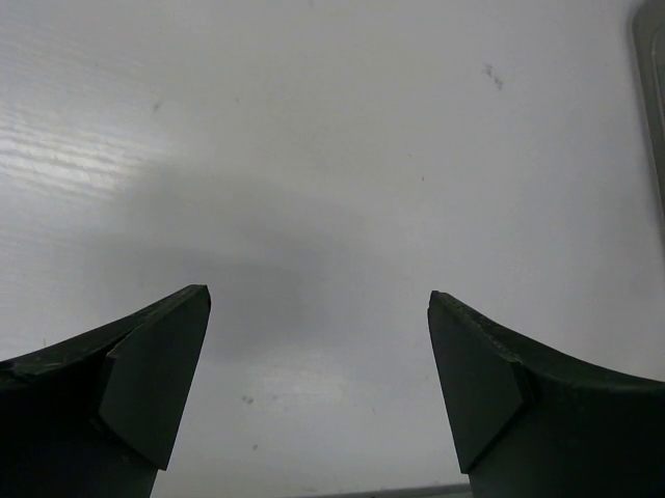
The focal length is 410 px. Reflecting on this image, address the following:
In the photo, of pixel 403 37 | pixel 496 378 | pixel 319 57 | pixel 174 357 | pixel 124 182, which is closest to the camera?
pixel 496 378

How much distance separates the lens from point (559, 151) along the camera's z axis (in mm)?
399

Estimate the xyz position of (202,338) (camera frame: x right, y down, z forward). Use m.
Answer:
(-0.047, 0.031, 0.146)

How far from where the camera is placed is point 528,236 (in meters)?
0.40

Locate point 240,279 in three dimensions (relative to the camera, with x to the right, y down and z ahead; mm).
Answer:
(-64, 19, 284)

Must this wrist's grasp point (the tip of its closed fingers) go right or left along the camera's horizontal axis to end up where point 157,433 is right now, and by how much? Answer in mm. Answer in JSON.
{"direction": "left", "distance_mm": 41}

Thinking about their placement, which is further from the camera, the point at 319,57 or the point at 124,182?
the point at 319,57

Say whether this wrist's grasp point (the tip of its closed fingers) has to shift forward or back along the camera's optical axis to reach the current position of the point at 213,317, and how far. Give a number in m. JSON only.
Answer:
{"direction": "forward", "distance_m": 0.130}

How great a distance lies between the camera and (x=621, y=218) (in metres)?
0.46

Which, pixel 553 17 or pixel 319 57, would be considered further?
pixel 553 17

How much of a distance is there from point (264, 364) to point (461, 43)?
0.30 m

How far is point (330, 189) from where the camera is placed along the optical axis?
0.30 meters

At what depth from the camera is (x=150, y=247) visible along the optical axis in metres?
0.26

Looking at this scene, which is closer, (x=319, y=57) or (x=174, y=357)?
(x=174, y=357)

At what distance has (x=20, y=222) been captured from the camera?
227 mm

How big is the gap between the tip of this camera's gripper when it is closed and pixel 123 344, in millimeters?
72

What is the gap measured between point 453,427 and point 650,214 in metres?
0.50

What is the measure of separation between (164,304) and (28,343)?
17.8 cm

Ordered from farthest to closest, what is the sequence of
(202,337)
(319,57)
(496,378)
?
(319,57), (202,337), (496,378)

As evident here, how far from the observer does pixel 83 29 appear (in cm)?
22.8

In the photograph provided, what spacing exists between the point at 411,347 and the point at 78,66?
0.31 meters

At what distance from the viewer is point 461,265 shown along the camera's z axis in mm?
365

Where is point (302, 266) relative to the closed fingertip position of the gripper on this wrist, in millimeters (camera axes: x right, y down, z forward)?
(-16, -7, 153)

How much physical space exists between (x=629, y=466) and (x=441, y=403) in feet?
1.14

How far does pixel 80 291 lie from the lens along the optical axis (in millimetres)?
244

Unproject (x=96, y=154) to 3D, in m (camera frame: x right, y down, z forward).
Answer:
(-0.139, -0.058, 0.238)

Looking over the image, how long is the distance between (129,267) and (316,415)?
180 mm
